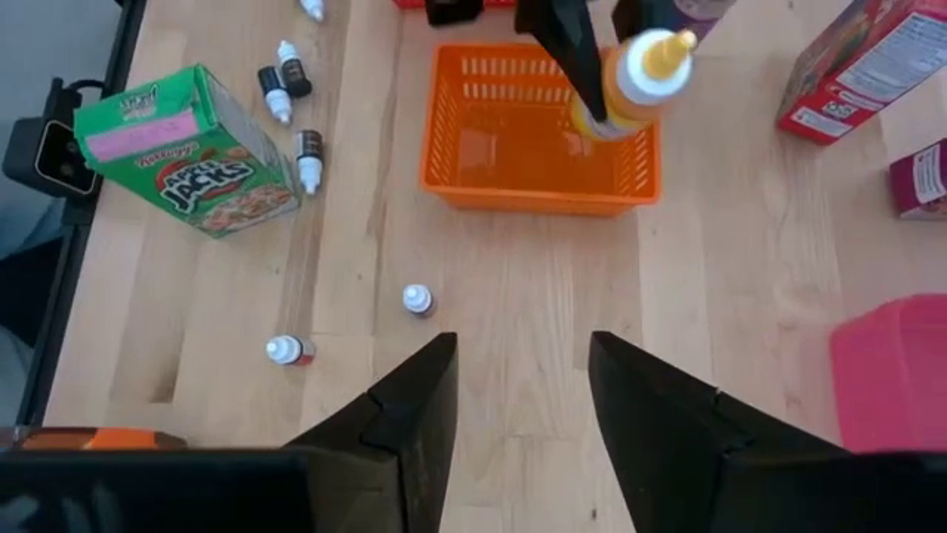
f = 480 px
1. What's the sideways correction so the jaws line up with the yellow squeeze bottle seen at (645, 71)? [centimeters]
right: 6.1 cm
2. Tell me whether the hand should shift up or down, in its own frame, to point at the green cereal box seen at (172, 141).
up
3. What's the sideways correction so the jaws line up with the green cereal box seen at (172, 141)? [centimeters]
left: 17.2 cm
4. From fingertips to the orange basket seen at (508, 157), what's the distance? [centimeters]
28.0 cm
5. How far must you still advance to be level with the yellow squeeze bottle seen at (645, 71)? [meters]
0.122 m
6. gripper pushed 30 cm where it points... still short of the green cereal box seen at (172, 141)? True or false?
false
